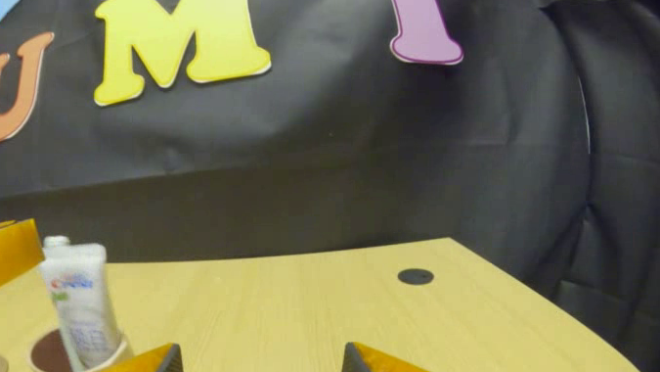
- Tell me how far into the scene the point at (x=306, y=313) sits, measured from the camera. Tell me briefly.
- I'd estimate 343 millimeters.
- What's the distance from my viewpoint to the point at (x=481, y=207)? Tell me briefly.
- I'd say 585 millimeters.
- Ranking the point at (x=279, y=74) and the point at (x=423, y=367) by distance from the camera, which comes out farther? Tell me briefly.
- The point at (x=279, y=74), I'd say.
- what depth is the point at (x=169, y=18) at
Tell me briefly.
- Maybe 477 millimeters.
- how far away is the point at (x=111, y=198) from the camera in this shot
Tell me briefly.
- The depth is 482 millimeters.
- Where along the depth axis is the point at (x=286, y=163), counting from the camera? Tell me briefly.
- Maybe 527 millimeters.
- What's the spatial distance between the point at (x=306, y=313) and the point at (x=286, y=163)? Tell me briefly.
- roughly 286 millimeters
